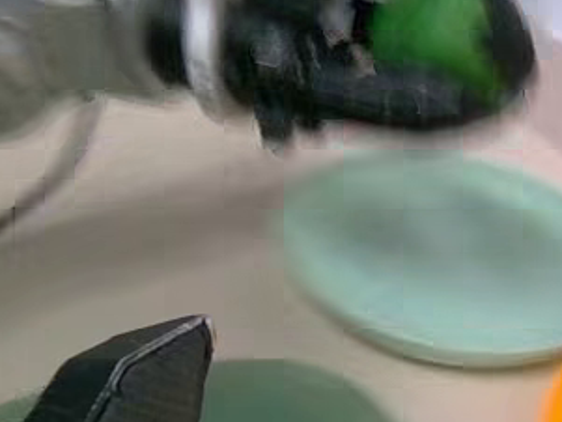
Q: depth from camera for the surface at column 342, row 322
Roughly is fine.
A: 36 cm
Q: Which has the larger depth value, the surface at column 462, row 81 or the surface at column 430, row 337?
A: the surface at column 430, row 337
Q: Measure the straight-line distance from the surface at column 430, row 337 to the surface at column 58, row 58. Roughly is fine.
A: 20 cm
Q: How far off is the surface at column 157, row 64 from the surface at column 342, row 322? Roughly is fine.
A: 14 cm
